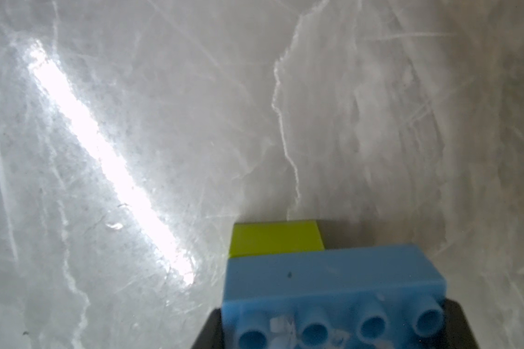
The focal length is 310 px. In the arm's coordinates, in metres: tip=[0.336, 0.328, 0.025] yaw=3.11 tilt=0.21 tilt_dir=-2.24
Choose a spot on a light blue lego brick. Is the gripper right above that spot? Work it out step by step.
Light blue lego brick: pixel (336, 317)
Going straight down, the gripper lands at: (298, 327)
Gap right in the picture ≈ 0.009 m
Gap up in the picture ≈ 0.010 m
Picture right, in the arm's axes = (cos(yaw), sin(yaw)) = (cos(3.11), sin(3.11)) = (-1.000, 0.032)
Picture up, in the arm's axes = (-sin(yaw), cos(yaw)) = (-0.032, -1.000)
Move = gap right · picture right + gap up · picture up = 0.009 · (-1.000, 0.032) + 0.010 · (-0.032, -1.000) = (-0.009, -0.010) m
Goal = tip + move = (0.336, 0.328) + (-0.009, -0.010) = (0.327, 0.318) m
Length of the move = √((-0.009)² + (-0.010)²) = 0.013 m
Lined up (within 0.02 m)? 0.013 < 0.02, so yes
